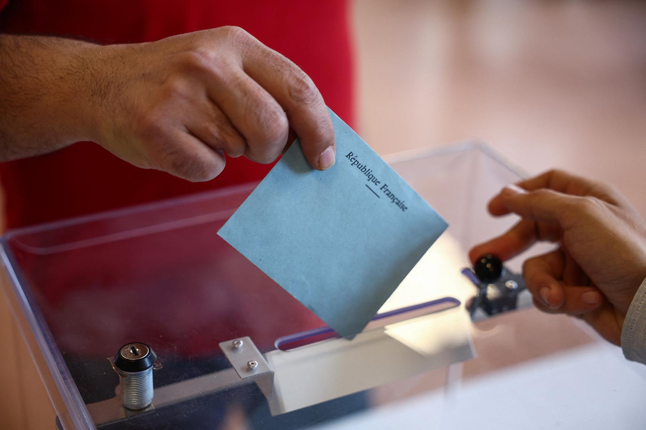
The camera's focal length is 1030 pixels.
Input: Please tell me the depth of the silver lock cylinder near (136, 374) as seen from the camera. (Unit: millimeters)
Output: 522 mm
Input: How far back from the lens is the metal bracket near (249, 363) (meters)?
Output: 0.558 m
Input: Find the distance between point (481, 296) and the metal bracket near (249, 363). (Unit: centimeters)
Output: 15.7 cm
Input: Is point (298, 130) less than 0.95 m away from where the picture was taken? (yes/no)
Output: yes
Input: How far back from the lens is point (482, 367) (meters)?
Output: 0.563 m
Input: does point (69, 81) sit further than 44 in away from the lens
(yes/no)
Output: no
